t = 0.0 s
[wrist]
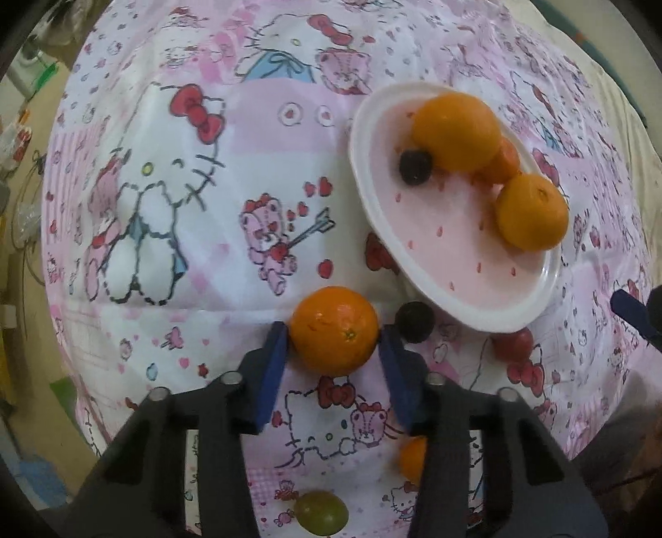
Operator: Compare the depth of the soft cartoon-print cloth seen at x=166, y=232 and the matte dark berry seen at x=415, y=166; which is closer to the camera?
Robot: the soft cartoon-print cloth
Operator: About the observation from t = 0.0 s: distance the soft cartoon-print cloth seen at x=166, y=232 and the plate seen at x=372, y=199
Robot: ~10.4 cm
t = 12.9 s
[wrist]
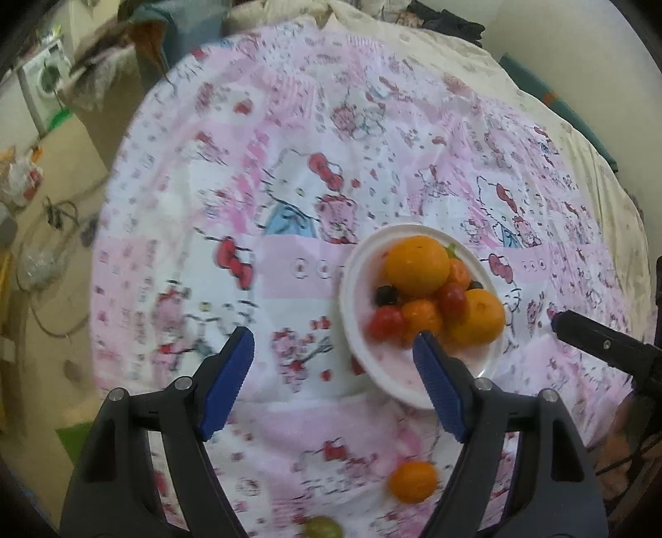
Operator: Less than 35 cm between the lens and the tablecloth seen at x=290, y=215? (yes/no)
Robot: yes
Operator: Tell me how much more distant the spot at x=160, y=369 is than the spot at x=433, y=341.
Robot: ~5.7 cm
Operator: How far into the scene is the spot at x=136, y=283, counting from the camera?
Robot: ~19.3 cm
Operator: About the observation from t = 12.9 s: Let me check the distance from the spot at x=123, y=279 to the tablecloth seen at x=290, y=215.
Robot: ~19.2 cm
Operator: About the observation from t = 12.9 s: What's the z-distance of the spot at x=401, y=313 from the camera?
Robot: ~21.0 cm
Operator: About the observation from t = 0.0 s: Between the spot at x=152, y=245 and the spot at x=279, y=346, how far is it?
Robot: ~7.7 cm
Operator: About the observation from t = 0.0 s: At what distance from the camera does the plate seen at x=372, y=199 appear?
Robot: ~12.7 cm
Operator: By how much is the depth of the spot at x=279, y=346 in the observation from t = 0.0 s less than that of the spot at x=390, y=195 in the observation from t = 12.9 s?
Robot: 19.5 cm
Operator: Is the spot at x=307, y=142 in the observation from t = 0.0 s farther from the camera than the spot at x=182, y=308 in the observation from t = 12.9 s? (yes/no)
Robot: no
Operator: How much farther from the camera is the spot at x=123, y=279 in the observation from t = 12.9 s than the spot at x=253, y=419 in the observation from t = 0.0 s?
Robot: 13.7 cm
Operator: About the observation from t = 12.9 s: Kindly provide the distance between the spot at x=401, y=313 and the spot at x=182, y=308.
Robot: ~18.1 cm
